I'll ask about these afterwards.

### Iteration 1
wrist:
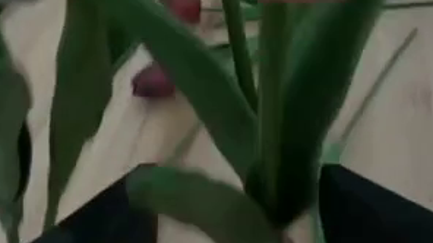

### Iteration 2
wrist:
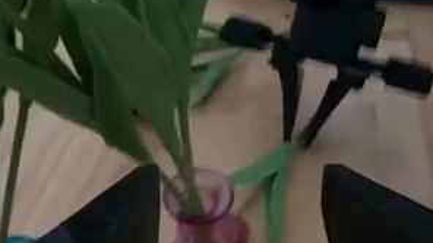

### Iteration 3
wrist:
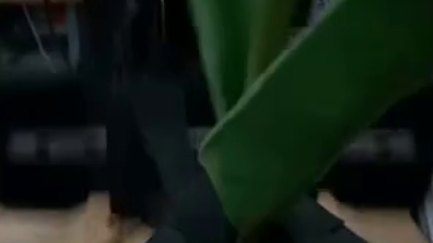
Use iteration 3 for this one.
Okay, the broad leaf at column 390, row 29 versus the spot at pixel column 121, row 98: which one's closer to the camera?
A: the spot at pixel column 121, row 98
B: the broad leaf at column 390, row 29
B

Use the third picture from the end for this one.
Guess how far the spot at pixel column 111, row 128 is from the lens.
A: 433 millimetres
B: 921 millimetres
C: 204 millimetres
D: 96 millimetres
A

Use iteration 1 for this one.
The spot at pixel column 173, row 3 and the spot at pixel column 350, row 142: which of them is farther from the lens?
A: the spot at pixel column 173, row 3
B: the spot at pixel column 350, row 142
A

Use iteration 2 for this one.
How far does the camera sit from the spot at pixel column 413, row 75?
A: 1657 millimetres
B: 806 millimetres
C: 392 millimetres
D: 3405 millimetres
C

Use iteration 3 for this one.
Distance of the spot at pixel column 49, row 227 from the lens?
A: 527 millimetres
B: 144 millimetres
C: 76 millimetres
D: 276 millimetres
A

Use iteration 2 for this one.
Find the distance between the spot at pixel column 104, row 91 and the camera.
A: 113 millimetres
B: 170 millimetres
B

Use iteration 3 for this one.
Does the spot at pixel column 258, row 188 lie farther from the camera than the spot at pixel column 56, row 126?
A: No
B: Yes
A

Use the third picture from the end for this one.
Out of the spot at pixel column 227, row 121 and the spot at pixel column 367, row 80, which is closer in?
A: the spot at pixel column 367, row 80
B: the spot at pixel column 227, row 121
B

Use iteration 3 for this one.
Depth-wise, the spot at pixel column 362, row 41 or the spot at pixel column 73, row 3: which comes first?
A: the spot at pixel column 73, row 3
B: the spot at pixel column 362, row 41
B

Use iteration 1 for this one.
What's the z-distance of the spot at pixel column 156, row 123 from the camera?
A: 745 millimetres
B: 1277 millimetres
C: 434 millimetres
C

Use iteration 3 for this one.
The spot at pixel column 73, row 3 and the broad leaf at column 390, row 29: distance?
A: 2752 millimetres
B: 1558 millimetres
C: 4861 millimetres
A

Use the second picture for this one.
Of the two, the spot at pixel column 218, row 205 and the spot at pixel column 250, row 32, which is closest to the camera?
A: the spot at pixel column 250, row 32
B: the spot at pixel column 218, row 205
B

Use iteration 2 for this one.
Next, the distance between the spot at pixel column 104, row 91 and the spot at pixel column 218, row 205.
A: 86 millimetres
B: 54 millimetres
A

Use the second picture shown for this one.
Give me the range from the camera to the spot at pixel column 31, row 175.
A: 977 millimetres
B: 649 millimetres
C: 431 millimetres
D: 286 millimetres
C

